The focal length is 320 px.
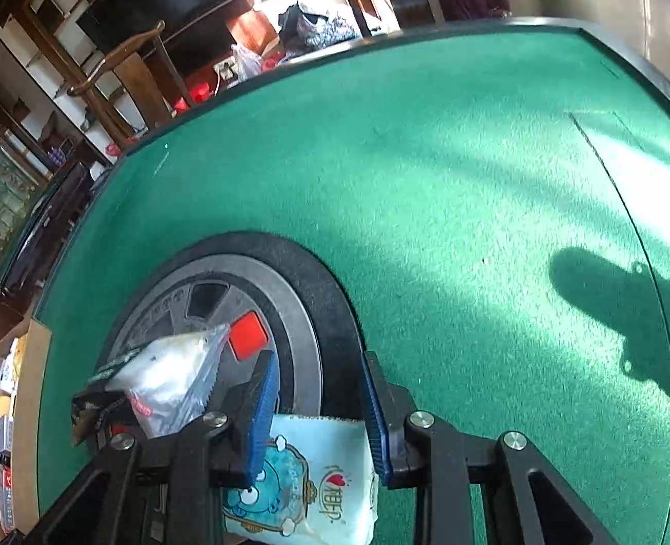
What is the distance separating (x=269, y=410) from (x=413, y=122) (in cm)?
21.6

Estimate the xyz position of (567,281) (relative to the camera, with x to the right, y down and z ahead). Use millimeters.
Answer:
(107, 4, 117)

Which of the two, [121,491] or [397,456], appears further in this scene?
[397,456]

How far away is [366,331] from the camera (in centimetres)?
14.4

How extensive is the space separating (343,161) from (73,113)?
10.464ft

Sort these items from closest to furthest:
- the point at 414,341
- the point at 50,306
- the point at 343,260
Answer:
1. the point at 414,341
2. the point at 343,260
3. the point at 50,306

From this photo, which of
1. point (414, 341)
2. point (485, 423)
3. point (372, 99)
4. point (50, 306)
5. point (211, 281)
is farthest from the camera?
point (50, 306)

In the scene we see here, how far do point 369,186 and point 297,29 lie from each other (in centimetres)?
164.9

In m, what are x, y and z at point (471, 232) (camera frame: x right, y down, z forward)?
(0.070, -0.020, 0.150)

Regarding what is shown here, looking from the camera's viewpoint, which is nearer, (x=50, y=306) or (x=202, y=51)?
(x=50, y=306)

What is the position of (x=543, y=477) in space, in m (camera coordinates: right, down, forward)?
(0.050, 0.048, 0.051)

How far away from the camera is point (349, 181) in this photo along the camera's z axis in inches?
8.01

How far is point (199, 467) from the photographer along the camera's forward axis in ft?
0.186

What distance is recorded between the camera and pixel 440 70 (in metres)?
0.250

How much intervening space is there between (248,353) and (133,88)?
3.351ft

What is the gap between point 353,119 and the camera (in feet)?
0.804

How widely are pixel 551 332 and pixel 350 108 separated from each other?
0.789 ft

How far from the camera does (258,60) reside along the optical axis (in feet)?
4.720

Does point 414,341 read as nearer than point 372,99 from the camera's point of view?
Yes

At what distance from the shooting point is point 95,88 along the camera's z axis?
176.2cm

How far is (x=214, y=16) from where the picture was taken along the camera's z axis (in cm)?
143.9

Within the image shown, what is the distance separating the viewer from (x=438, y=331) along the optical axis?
13.1cm

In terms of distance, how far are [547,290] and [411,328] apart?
66mm
